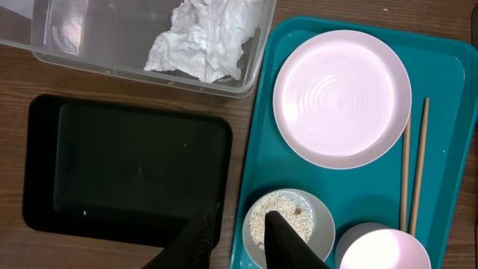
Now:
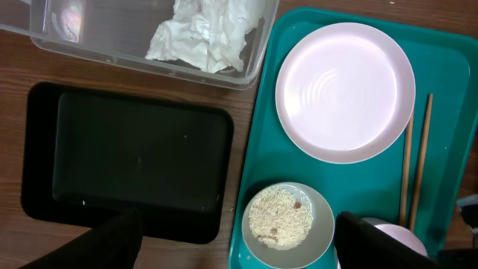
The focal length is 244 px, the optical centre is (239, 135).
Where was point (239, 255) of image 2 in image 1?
[240, 263]
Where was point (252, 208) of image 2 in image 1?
[253, 215]
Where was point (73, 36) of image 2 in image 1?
[73, 49]
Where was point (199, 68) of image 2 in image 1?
[197, 78]
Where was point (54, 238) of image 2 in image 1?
[56, 249]
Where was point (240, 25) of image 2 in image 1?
[237, 34]
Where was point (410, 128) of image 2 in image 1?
[407, 131]
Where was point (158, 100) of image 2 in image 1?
[157, 110]
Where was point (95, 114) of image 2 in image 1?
[96, 125]
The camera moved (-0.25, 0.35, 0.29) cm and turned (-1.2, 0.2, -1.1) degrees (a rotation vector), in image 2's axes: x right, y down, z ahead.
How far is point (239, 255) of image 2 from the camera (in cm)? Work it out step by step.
Match in image 1: (240, 263)
Lens distortion: small
With the camera's turn undone = (240, 263) rotated by (1.2, -0.2, 1.1) degrees = (237, 257)
Disparity in x = 237 - 239 = -2 px, too small to triangulate
Estimated depth ~ 36.4 cm
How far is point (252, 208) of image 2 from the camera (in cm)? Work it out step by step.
Match in image 1: (253, 215)
Lens distortion: small
With the camera's turn undone = (253, 215) rotated by (1.2, -0.2, 1.1) degrees = (251, 210)
Disparity in y = 210 - 208 = 2 px, too small to triangulate
Estimated depth ~ 34.1 cm
